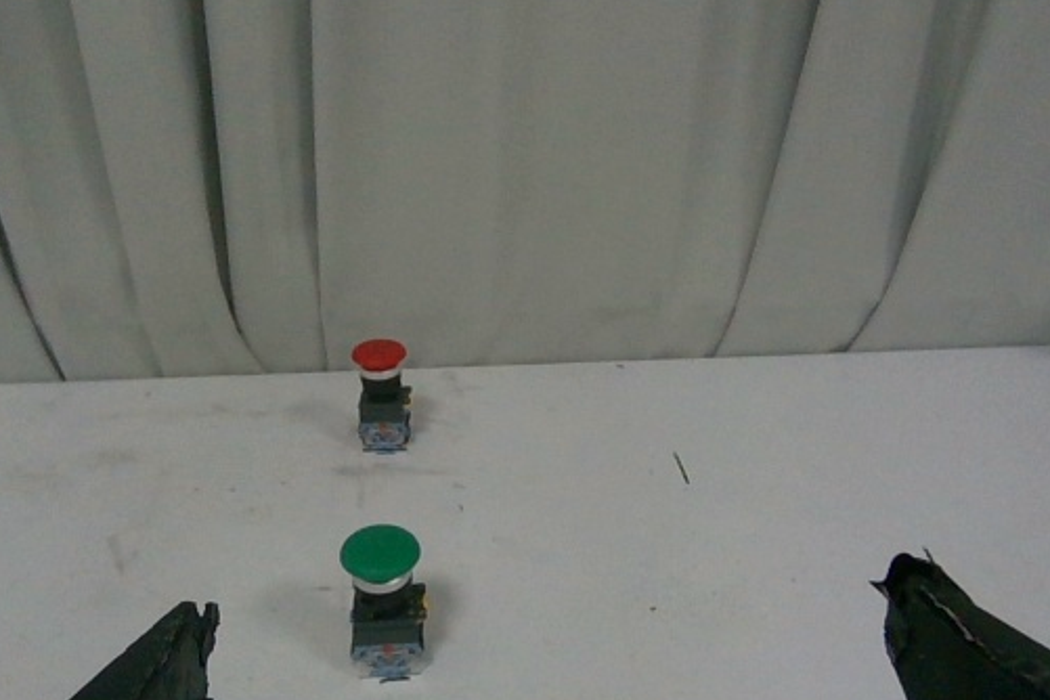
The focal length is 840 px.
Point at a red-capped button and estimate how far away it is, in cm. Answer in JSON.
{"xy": [378, 355], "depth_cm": 58.4}
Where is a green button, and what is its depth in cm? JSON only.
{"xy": [378, 554], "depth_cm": 40.4}
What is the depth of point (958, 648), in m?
0.087
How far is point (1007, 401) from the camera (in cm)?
65.3
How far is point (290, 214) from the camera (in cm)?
62.8
